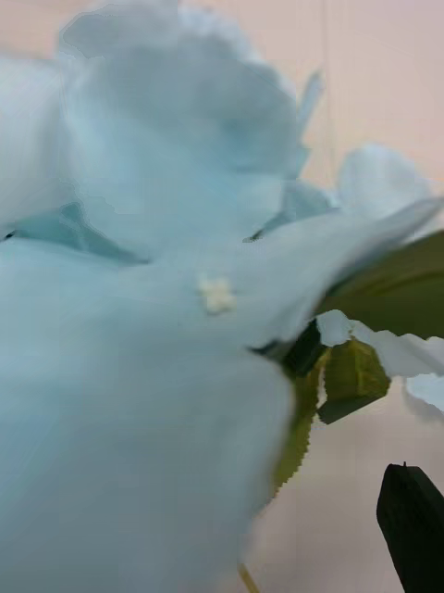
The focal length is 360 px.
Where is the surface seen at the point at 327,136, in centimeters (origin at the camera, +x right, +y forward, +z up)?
(5.9, 19.6, 8.7)

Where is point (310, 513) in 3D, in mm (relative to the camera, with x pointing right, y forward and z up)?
(42, 166, -100)

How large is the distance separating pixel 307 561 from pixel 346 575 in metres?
0.024

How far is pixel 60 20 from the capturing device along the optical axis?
0.487 feet

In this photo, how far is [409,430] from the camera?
0.638ft

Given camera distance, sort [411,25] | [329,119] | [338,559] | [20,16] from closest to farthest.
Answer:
[20,16] < [338,559] < [329,119] < [411,25]

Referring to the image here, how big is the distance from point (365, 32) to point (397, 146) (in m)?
0.072

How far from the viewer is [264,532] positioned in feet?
0.513

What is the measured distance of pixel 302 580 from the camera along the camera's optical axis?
0.161 metres

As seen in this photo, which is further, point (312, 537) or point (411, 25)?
point (411, 25)

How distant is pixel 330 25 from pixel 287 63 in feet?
0.149

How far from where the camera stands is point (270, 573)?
15.5 cm

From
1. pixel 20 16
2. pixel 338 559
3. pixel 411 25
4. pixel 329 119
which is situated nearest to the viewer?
pixel 20 16

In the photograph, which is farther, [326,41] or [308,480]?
[326,41]

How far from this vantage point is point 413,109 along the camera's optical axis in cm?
22.6

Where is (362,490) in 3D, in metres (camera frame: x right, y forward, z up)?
(0.070, 0.178, -0.096)

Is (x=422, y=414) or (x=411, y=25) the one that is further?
(x=411, y=25)

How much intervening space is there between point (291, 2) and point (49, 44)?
0.135 meters

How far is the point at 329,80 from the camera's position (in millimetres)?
202

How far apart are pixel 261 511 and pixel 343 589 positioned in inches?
2.39

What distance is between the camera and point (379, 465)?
0.184 meters

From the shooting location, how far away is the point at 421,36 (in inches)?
9.35
